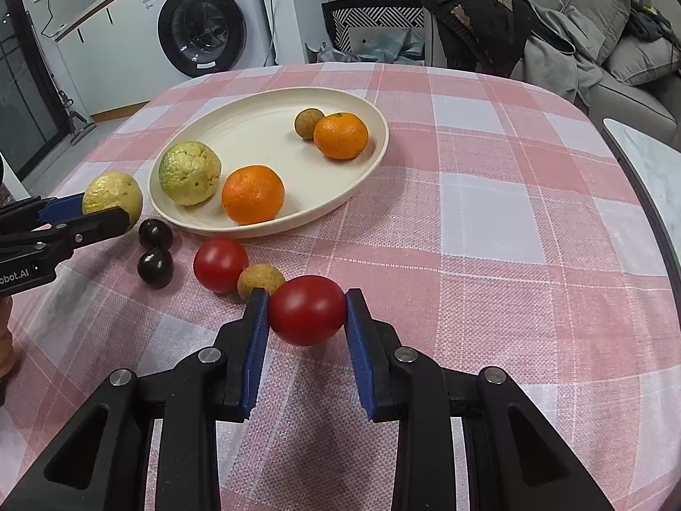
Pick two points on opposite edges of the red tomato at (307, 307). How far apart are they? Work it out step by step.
Real size ≈ 2.7 cm
Endpoints: (307, 275), (307, 345)
Size in the image = 345 − 275 = 70 px
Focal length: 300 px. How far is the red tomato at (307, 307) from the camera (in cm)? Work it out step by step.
Depth = focal length × real size / size in the image = 300 × 2.7 / 70 = 11.6 cm
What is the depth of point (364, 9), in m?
1.259
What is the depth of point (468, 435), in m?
0.057
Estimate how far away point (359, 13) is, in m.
1.282
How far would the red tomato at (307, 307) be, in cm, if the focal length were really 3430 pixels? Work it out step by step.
Depth = focal length × real size / size in the image = 3430 × 2.7 / 70 = 132.3 cm
